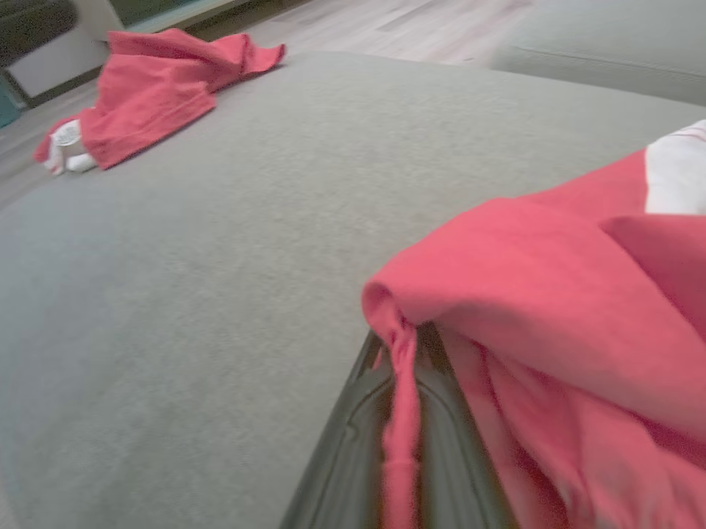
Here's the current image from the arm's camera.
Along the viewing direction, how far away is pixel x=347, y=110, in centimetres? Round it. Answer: 32 centimetres.
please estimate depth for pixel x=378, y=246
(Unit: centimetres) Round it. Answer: 20 centimetres.
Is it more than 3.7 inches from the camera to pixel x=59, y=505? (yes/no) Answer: Yes.
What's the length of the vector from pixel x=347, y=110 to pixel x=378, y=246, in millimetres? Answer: 175 millimetres.
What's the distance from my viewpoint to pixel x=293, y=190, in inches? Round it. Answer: 10 inches.
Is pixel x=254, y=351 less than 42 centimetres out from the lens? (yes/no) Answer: Yes.
